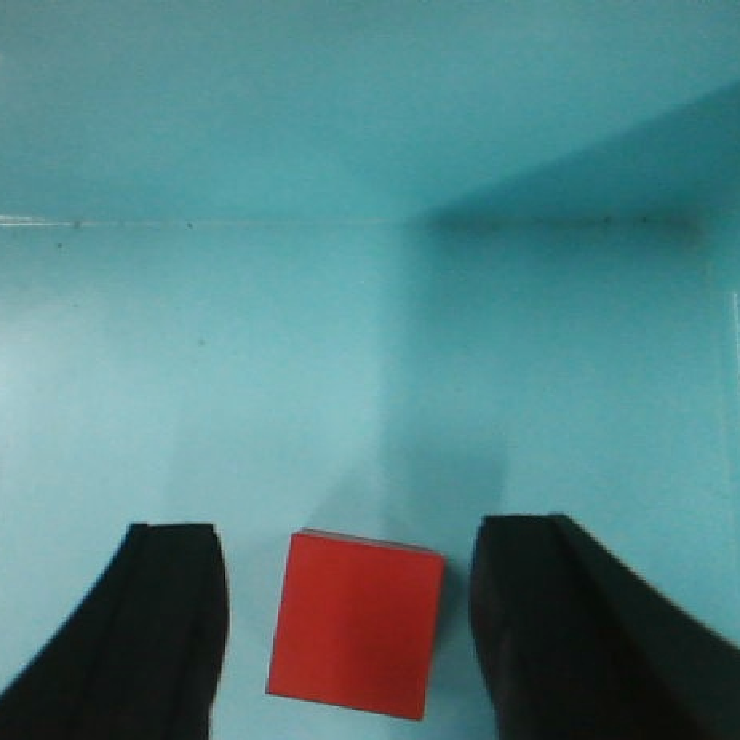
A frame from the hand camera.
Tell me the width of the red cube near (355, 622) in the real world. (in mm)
Approximately 32 mm.

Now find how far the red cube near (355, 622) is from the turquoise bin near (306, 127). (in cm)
Approximately 10.3 cm.

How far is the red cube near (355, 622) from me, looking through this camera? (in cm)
Approximately 16.1 cm.

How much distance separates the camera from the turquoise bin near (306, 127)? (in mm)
Approximately 166 mm.

